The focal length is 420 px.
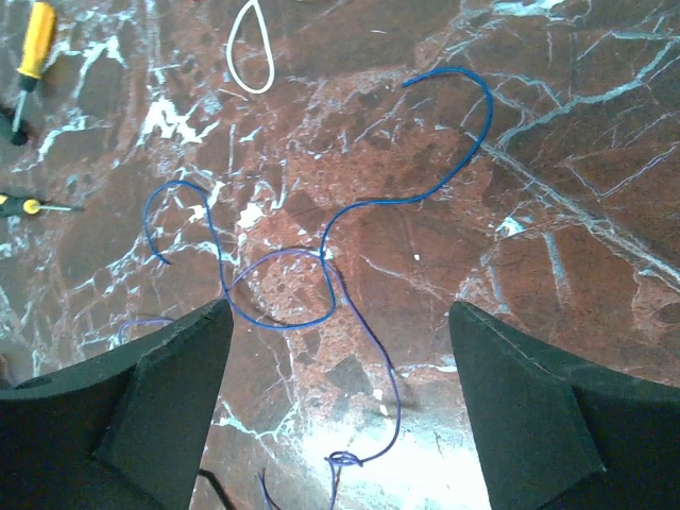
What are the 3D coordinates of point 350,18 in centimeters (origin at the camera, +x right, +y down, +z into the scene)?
(0.4, -14.8, 25.6)

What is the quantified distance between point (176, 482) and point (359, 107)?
216 millimetres

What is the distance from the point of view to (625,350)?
0.185m

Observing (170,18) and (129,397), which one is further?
(170,18)

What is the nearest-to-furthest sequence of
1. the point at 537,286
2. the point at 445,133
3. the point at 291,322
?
the point at 537,286, the point at 445,133, the point at 291,322

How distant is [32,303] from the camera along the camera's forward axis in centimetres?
43.4

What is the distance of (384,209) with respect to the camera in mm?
243

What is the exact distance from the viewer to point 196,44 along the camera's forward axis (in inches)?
12.64

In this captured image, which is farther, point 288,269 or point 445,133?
point 288,269

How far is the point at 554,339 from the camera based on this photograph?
19.9cm

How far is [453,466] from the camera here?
0.221m

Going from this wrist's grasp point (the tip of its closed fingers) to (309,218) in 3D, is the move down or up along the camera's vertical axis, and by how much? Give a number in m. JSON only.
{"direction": "up", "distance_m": 0.043}

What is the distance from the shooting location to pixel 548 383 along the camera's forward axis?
0.079m

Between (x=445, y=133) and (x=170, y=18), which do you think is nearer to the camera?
(x=445, y=133)

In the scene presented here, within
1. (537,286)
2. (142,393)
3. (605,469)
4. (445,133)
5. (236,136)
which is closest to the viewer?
(605,469)

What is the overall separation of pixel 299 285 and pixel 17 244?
375 mm

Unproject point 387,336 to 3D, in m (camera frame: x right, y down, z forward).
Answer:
(0.026, 0.045, 0.241)

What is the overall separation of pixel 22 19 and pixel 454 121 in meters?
0.501

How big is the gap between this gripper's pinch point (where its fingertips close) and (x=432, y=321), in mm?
98

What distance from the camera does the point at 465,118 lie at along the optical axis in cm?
22.1

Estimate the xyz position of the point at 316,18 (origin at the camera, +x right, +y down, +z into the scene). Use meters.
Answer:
(-0.017, -0.155, 0.268)

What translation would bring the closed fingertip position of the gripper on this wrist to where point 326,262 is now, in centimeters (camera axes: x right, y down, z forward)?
(-0.4, -1.5, 11.2)

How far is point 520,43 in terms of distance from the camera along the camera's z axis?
20.9cm

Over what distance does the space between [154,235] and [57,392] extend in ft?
0.985

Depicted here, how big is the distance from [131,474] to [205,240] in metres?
0.246

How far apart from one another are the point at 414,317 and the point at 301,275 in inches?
3.14

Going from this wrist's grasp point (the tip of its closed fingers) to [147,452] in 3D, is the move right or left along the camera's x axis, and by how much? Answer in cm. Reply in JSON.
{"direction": "left", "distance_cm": 3.6}
